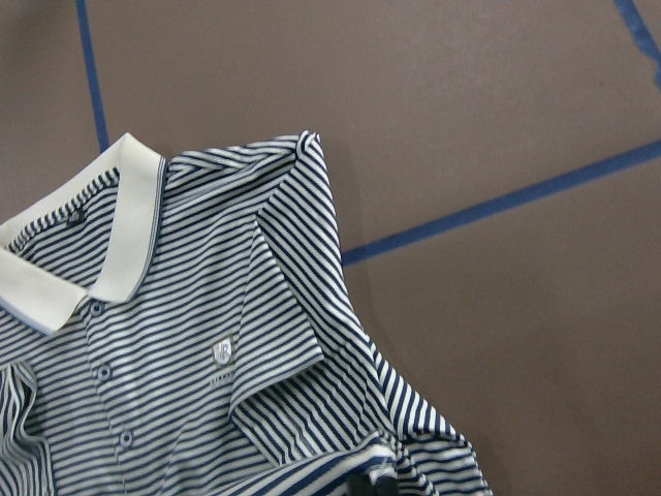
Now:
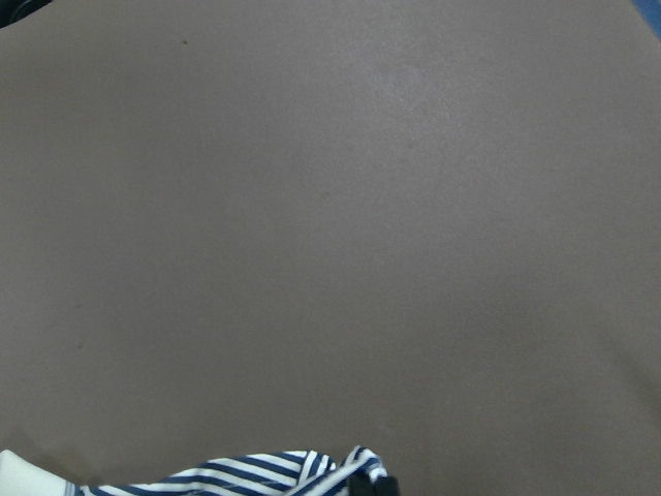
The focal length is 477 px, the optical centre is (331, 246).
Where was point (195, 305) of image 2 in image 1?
[246, 60]
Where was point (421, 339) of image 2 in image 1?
[382, 77]
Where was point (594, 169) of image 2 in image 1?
out of view
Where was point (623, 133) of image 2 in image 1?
out of view
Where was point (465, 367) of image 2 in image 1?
[405, 92]
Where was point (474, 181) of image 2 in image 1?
out of view
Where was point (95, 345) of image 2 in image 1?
[182, 85]
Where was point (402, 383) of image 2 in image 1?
[366, 102]
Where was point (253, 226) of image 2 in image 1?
[287, 14]
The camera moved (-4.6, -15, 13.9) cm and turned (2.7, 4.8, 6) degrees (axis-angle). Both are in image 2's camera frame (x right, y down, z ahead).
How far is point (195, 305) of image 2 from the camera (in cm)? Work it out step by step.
Same point in image 1: (246, 60)
Lens distortion: small
With the camera's turn undone = (246, 60) rotated by (-2.7, -4.8, -6) degrees = (188, 94)
Parallax in y = 94 - 305 = -211 px
Pixels from centre = 94 - 246 = -152 px
Depth = (focal length * move down - pixels from centre * move ahead) / parallax = (477 * (-15) - (-152) * 13.9) / (-211) = (-7155 - (-2112.8)) / (-211) = -5042.2 / (-211) = 23.9 cm
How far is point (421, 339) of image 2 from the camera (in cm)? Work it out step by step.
Same point in image 1: (382, 77)
Lens distortion: small
With the camera's turn undone = (382, 77) rotated by (-2.7, -4.8, -6) degrees = (325, 100)
Parallax in y = 100 - 339 = -239 px
Pixels from centre = 100 - 246 = -146 px
Depth = (focal length * move down - pixels from centre * move ahead) / parallax = (477 * (-15) - (-146) * 13.9) / (-239) = (-7155 - (-2029.4)) / (-239) = -5125.6 / (-239) = 21.4 cm
